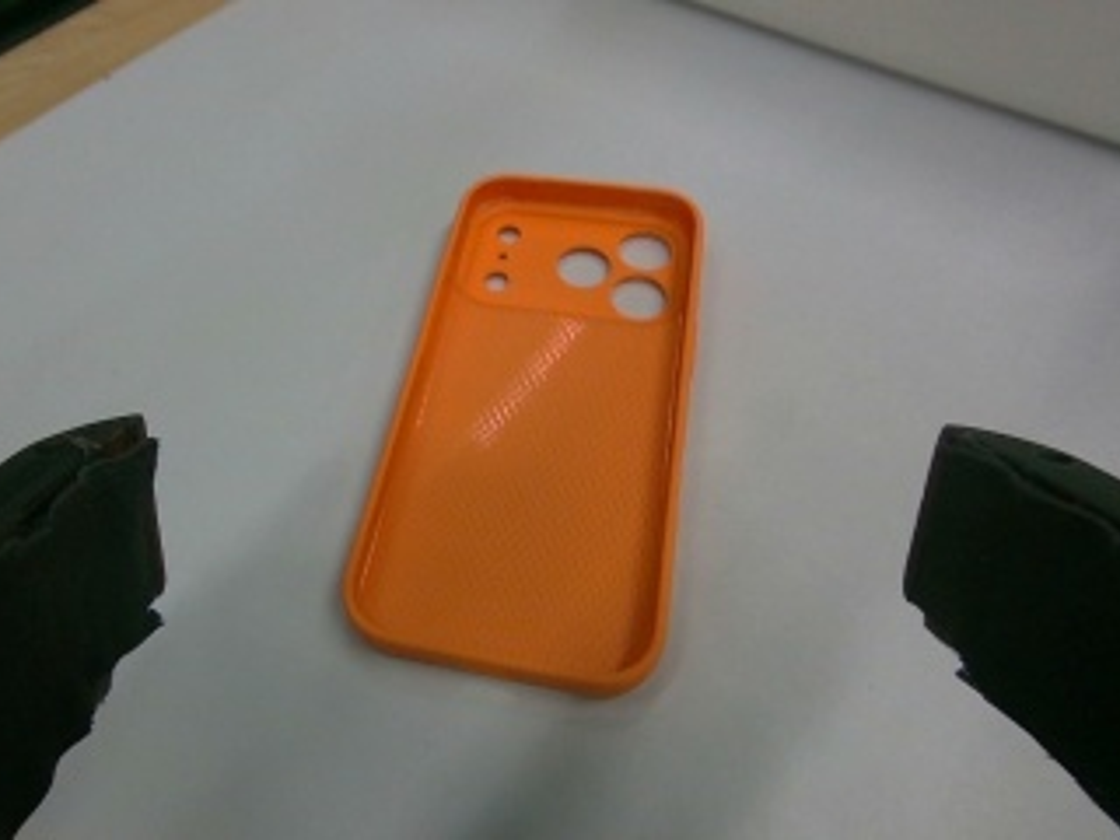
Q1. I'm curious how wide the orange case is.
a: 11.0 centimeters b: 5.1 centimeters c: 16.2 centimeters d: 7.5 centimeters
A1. d

